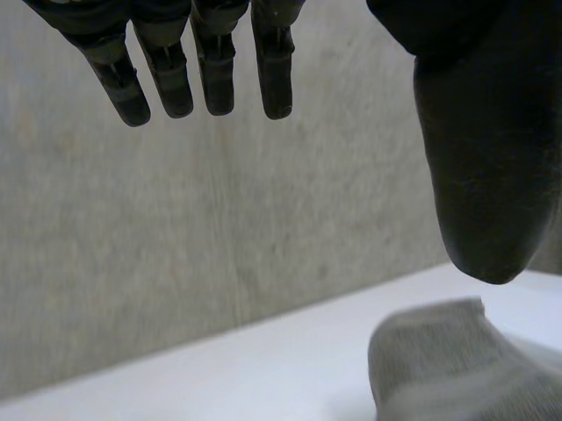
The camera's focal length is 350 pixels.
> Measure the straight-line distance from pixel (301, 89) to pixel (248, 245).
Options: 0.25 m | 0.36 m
0.36 m
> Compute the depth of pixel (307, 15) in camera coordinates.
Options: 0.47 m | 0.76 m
0.76 m
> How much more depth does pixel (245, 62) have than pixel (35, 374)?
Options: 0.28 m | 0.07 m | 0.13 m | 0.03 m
0.13 m
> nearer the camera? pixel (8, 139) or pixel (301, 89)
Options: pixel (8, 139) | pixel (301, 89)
pixel (8, 139)
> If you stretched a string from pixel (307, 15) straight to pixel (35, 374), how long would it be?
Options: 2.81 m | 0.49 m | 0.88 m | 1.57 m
0.88 m
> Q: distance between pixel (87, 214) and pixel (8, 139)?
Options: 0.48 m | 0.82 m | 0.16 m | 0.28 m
0.16 m
